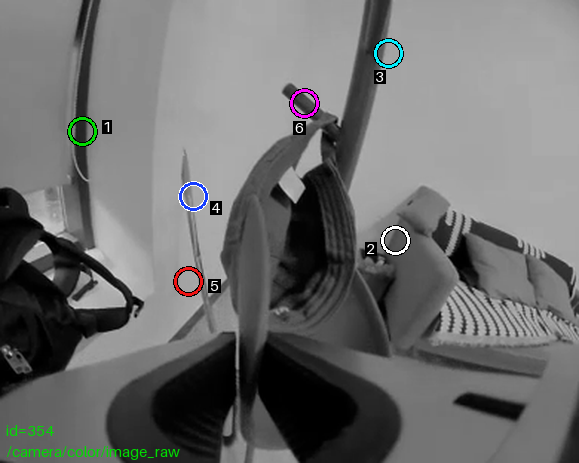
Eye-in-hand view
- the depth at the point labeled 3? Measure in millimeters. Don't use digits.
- Nine hundred millimetres
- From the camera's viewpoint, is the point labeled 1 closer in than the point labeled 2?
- Yes
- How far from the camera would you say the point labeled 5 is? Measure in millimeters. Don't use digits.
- Six hundred fifteen millimetres
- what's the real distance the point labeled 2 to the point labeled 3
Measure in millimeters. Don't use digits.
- Nine hundred forty-two millimetres
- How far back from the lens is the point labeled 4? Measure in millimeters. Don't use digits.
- Five hundred eight millimetres
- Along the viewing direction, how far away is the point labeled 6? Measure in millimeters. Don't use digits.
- Two hundred thirty-seven millimetres
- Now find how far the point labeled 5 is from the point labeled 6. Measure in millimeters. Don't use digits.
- Five hundred seventy-nine millimetres
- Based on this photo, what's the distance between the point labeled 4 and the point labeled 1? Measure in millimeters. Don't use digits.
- Three hundred seven millimetres
